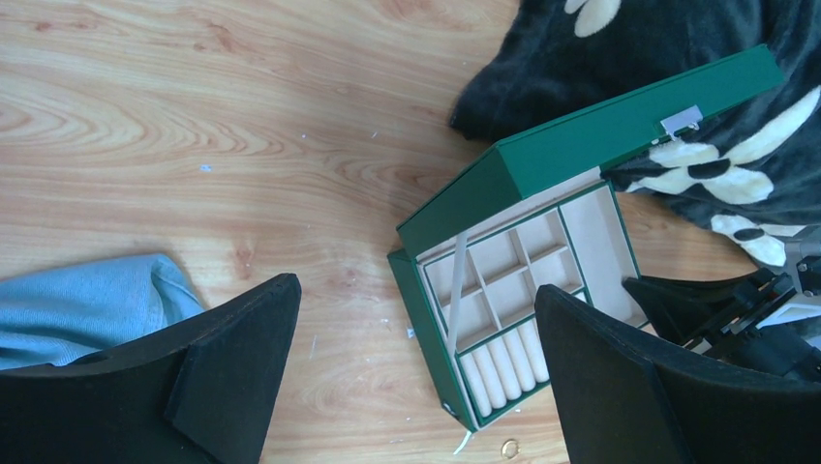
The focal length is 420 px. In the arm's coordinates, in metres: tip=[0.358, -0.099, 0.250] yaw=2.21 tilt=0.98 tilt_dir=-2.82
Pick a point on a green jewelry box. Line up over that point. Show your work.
Green jewelry box: at (529, 166)
Spot straight below the gripper: (306, 264)
Gap right in the picture ≈ 0.062 m
Gap up in the picture ≈ 0.052 m
Picture right, in the arm's axes = (cos(yaw), sin(yaw)) = (cos(2.21), sin(2.21)) = (-0.597, 0.803)
Picture up, in the arm's axes = (-sin(yaw), cos(yaw)) = (-0.803, -0.597)
Move = gap right * picture right + gap up * picture up = 0.062 * (-0.597, 0.803) + 0.052 * (-0.803, -0.597) = (-0.079, 0.019) m
Target = tip + move = (0.358, -0.099) + (-0.079, 0.019) = (0.279, -0.080) m
Length of the move = sqrt((-0.079)^2 + 0.019^2) = 0.081 m
Already lined up (within 0.02 m)? 0.081 >= 0.02, so no
